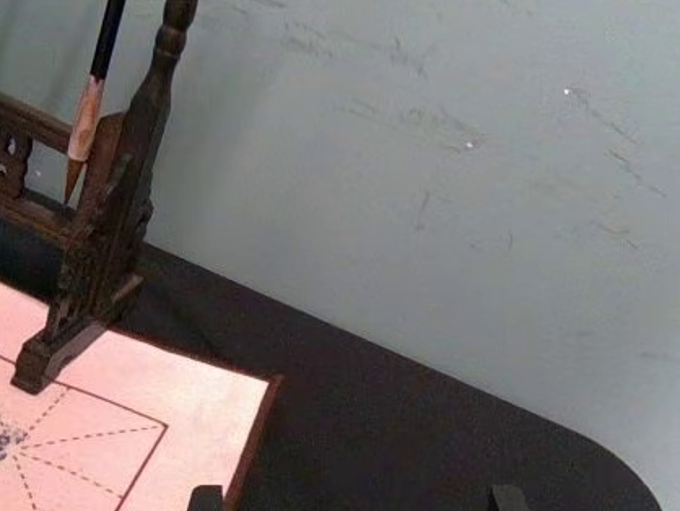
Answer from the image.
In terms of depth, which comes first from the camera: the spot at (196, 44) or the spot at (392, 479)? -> The spot at (392, 479)
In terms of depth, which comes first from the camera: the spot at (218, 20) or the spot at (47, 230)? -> The spot at (47, 230)
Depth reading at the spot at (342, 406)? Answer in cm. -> Roughly 37 cm
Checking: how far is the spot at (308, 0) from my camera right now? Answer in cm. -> Roughly 39 cm
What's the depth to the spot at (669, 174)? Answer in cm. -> Roughly 40 cm
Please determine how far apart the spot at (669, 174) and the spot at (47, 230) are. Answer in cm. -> Roughly 36 cm
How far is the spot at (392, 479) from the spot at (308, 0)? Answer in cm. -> Roughly 28 cm
